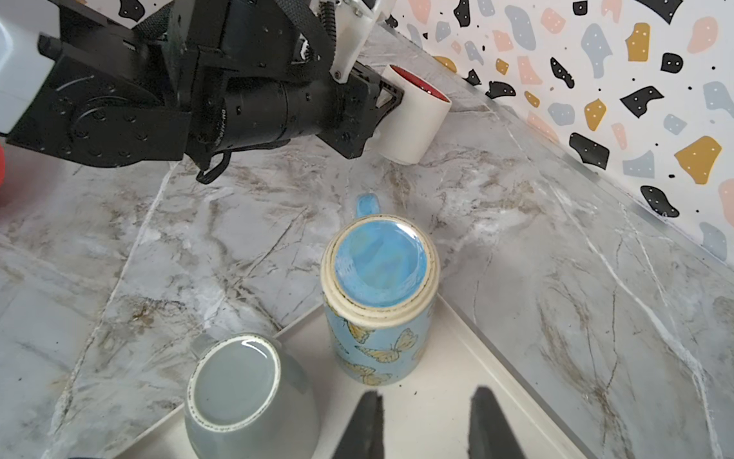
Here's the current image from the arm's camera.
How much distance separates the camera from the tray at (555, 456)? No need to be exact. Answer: 34 centimetres, roughly.
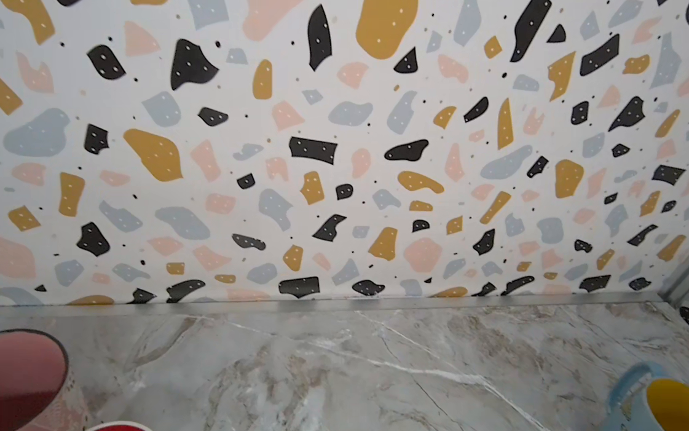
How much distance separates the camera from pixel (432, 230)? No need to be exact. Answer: 56 centimetres, roughly.
